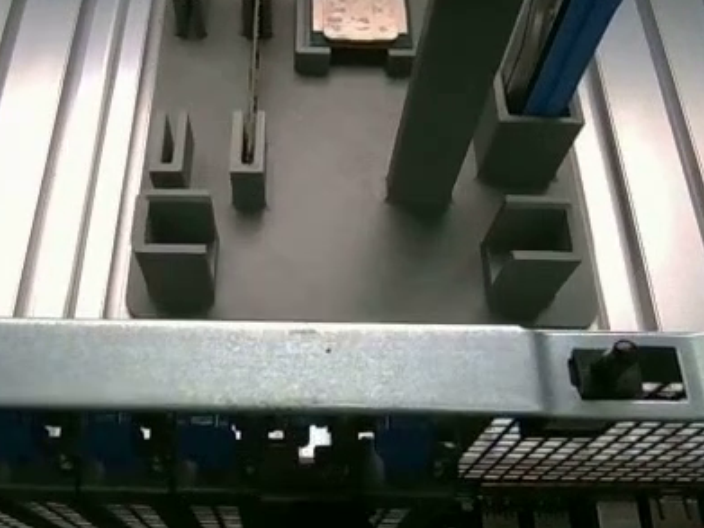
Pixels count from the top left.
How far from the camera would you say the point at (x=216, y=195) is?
338 mm

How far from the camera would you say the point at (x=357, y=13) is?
384 mm

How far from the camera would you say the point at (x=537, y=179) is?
353 mm

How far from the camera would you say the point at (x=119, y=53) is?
385 mm

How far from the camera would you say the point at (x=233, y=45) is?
387 mm

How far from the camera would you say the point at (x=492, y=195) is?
351 mm

